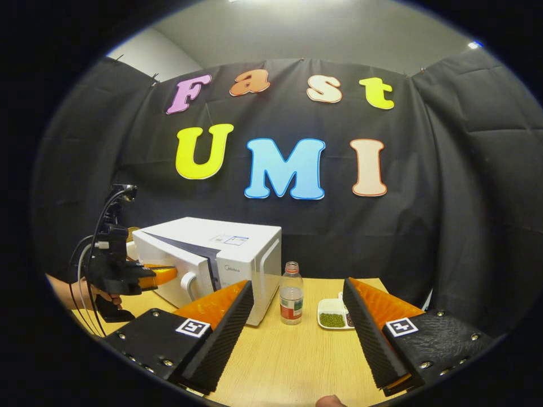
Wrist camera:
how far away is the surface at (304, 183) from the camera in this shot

800mm, roughly.

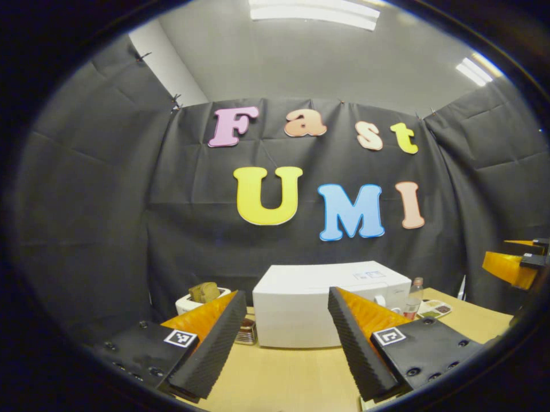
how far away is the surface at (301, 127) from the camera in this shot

1075mm, roughly.

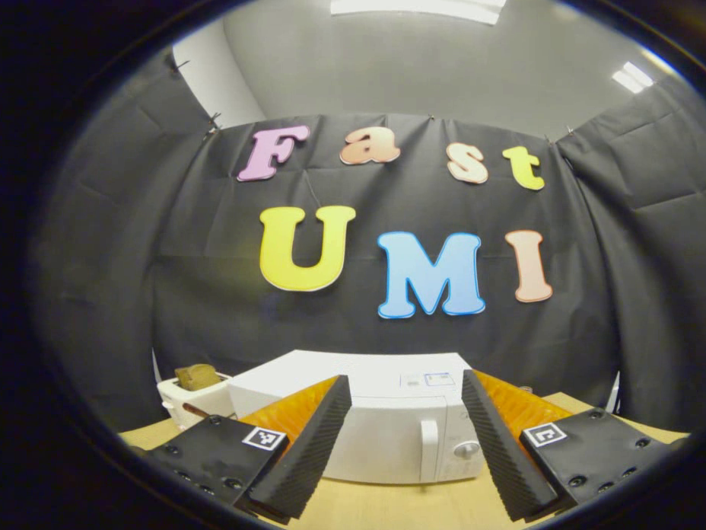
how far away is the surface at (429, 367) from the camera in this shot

439mm, roughly.

